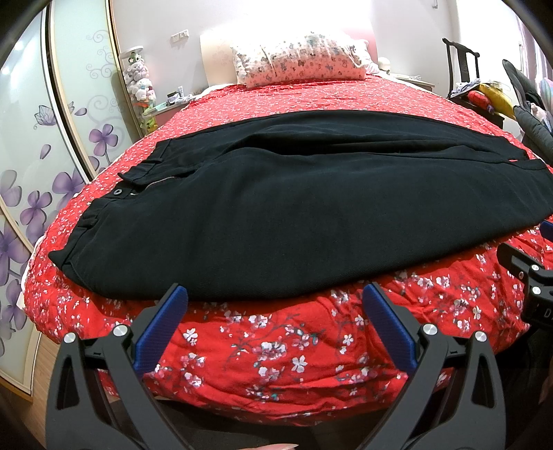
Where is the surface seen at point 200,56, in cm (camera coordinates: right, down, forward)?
(-66.4, -150.7, 134.8)

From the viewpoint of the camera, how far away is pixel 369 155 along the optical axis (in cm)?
23.8

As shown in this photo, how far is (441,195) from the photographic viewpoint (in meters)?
0.145

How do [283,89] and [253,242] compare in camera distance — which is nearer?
[253,242]

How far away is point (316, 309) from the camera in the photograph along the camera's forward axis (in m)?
0.117

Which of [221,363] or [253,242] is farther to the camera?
[253,242]

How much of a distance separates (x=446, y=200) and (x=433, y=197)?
15 mm

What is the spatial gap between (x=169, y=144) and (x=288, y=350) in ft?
1.573

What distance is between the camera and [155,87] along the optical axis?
4.820 feet

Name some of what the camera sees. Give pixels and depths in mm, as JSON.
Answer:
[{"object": "bed", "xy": [276, 352], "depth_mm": 103}, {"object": "black pants", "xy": [294, 215], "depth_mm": 154}]

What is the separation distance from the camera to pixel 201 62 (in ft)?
4.537

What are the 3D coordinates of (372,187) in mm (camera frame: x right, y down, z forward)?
(81, -33, 162)

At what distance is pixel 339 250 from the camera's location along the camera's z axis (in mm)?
130

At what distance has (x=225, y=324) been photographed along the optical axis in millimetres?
120

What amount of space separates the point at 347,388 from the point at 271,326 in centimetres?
5.8

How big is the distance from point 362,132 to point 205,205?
9.64 inches

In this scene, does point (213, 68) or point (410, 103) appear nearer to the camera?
point (410, 103)

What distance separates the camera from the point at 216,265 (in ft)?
0.440
